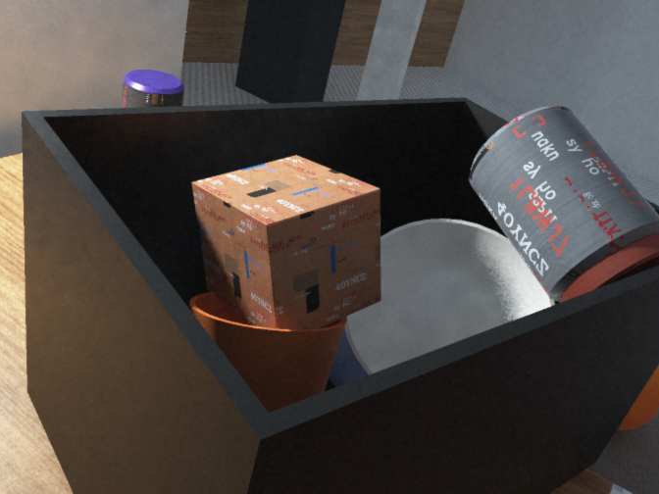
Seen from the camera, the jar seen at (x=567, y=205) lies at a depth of 41.2 cm.
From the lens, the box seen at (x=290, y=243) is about 33.2 cm away.
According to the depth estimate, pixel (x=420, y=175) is 60.9 cm from the camera.
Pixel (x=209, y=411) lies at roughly 23.9 cm from the camera.
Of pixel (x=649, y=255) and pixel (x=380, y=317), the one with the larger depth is pixel (x=380, y=317).
